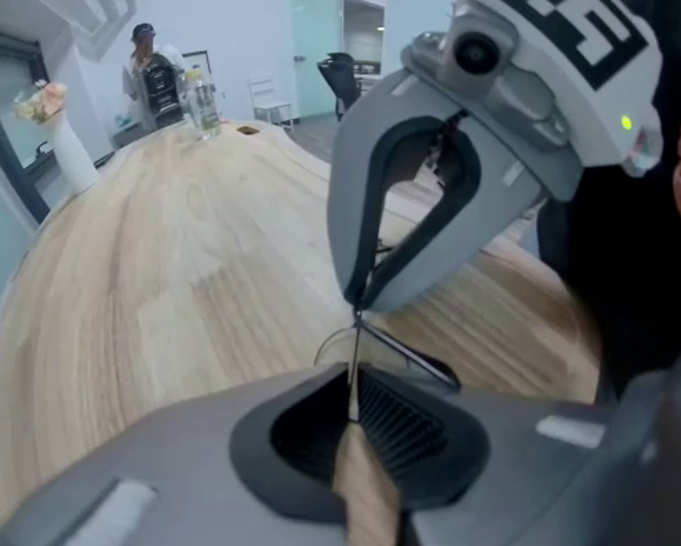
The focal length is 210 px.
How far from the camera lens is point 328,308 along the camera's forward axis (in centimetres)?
14.2

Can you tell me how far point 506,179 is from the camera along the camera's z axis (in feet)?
0.29

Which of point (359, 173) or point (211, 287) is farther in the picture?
point (211, 287)

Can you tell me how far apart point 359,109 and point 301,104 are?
3862 mm

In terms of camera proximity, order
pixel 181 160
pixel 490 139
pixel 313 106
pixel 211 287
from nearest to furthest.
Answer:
pixel 490 139
pixel 211 287
pixel 181 160
pixel 313 106

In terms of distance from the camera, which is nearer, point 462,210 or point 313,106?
point 462,210

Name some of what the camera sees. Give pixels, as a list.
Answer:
- glasses [404, 361]
- person [150, 61]
- wooden table [153, 288]

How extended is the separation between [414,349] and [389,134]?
12.6 centimetres

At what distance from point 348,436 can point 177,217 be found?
281mm

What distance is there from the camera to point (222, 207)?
0.22 metres

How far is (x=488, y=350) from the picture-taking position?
11.7cm

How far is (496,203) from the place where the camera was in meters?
0.09

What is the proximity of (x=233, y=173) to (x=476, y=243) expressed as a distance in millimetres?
325

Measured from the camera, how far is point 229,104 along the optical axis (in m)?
2.20

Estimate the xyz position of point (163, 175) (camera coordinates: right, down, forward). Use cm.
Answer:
(-33.5, -17.8, 30.1)

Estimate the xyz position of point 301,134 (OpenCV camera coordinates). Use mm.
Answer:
(-586, -2007, 2648)

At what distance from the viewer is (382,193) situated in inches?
4.25

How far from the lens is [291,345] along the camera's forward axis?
0.413 feet
